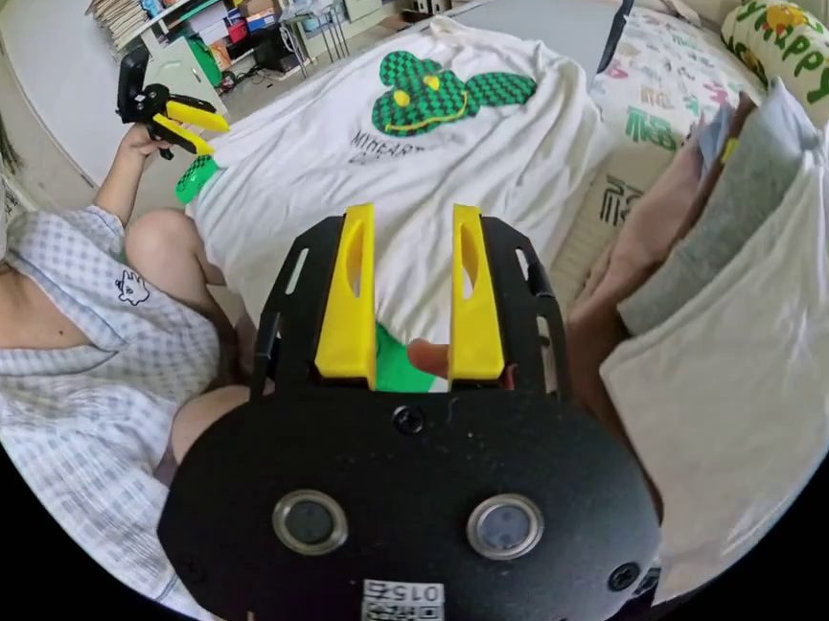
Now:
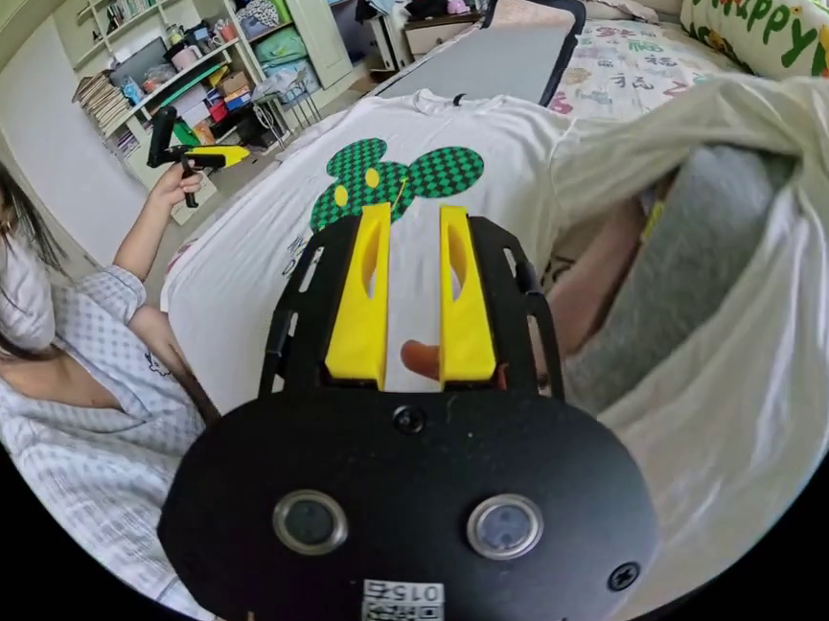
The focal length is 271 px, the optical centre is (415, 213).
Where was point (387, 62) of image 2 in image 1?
[421, 4]
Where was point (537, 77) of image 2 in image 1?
[593, 41]
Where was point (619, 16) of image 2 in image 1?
[664, 10]
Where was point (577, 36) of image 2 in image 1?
[625, 17]
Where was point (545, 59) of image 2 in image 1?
[599, 29]
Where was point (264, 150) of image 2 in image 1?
[281, 76]
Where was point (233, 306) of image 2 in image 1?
[289, 196]
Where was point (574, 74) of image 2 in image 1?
[626, 48]
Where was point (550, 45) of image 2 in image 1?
[600, 18]
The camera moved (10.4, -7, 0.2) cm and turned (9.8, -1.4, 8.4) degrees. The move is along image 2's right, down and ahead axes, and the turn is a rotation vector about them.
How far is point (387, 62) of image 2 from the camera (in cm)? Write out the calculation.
Match in image 1: (421, 4)
Lens distortion: too large to triangulate
Estimated depth ≈ 197.6 cm
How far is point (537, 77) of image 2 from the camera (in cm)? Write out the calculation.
Match in image 1: (593, 41)
Lens distortion: too large to triangulate
Estimated depth ≈ 56.6 cm
